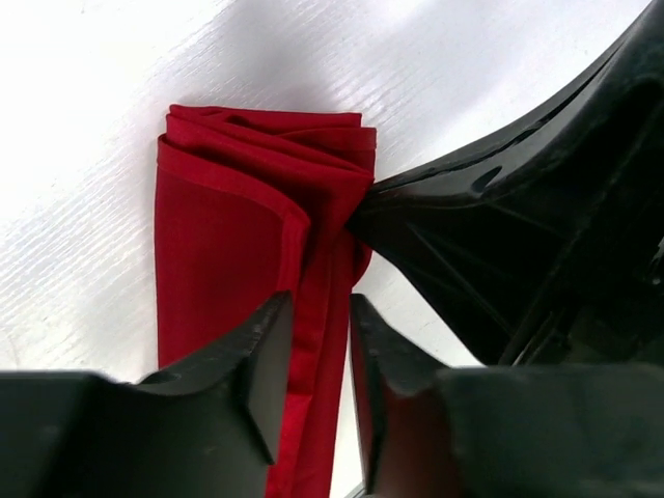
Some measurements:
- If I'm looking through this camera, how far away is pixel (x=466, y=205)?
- Approximately 9.5 cm
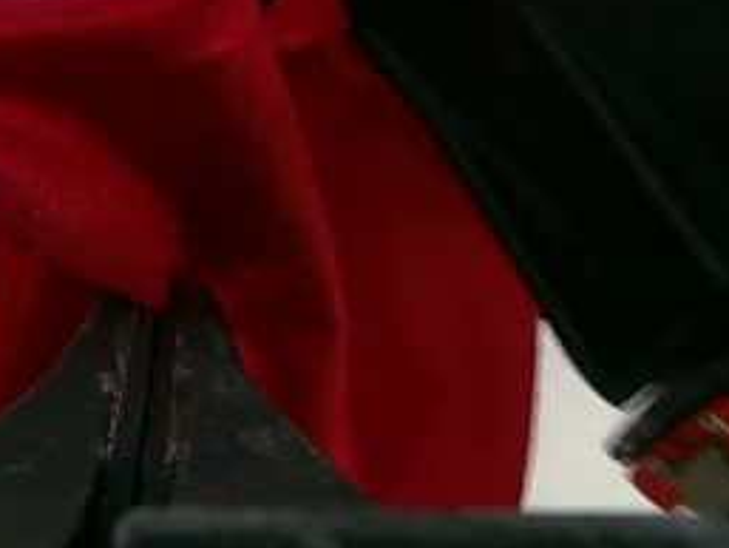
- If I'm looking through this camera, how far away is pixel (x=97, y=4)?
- Approximately 12.3 cm
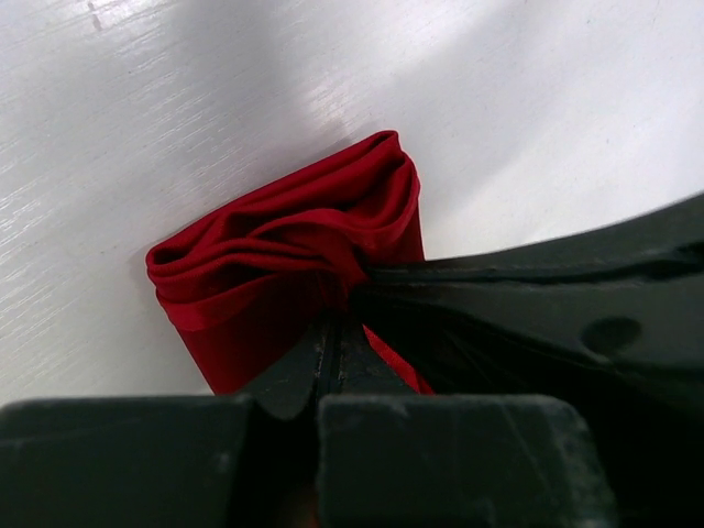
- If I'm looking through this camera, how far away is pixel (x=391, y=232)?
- Approximately 12.2 cm
